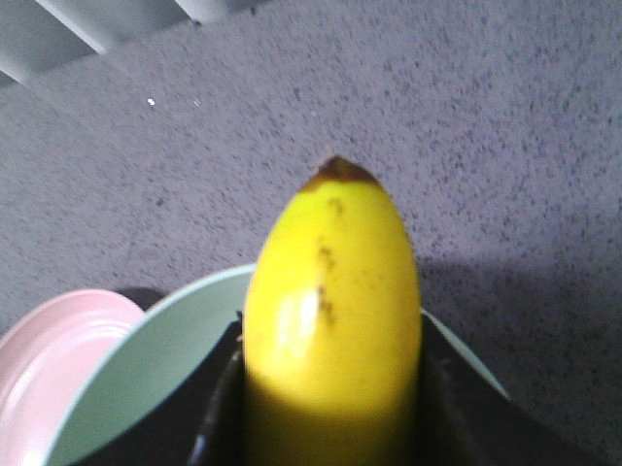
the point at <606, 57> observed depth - 26.1 centimeters.
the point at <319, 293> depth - 9.0 centimeters.
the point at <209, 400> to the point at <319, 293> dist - 2.7 centimeters.
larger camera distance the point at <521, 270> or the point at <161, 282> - The point at <161, 282>.
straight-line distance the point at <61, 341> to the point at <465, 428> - 34.9 centimeters.
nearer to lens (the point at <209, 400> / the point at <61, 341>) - The point at <209, 400>.
